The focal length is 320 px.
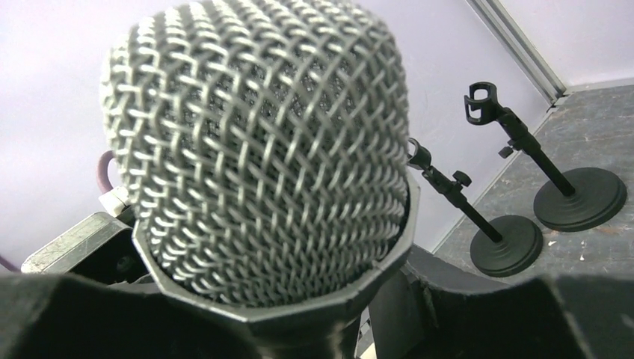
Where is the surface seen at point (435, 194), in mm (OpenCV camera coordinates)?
(260, 31, 700)

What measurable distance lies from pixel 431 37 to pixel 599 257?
1.543ft

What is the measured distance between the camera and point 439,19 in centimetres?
64.1

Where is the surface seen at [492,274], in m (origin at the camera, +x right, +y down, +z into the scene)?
(0.274, 0.145, 0.498)

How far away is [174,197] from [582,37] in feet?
2.521

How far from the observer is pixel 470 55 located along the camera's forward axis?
0.667 m

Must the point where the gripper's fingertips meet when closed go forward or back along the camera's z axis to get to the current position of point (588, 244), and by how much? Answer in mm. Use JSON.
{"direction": "forward", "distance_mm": 271}

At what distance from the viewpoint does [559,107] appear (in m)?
0.640

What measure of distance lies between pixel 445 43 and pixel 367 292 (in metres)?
0.707

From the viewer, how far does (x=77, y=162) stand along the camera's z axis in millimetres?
548

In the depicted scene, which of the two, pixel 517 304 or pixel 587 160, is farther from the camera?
pixel 587 160

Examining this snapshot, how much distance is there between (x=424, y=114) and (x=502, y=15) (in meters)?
0.249

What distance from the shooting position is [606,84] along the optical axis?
1.948 feet

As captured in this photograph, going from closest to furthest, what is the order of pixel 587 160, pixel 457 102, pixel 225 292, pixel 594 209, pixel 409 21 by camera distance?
pixel 225 292 < pixel 594 209 < pixel 587 160 < pixel 409 21 < pixel 457 102

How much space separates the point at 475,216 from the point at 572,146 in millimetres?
231

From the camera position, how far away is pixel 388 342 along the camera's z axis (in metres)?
0.078

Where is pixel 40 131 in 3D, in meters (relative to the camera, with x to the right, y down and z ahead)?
(-0.455, -0.082, 0.531)

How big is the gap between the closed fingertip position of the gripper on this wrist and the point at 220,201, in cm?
10.0

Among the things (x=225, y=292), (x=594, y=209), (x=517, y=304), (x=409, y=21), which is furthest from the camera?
(x=409, y=21)

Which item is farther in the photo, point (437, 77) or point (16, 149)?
point (437, 77)

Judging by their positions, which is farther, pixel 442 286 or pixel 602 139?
pixel 602 139

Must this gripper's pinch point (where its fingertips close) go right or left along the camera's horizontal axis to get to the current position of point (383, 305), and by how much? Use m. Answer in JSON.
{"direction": "right", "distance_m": 0.019}

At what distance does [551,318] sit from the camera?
0.031 m

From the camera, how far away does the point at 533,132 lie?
2.185 feet

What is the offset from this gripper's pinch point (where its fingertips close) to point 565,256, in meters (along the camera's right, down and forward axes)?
(0.341, 0.086, 0.286)

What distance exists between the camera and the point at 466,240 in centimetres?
59.7

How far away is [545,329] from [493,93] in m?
0.456
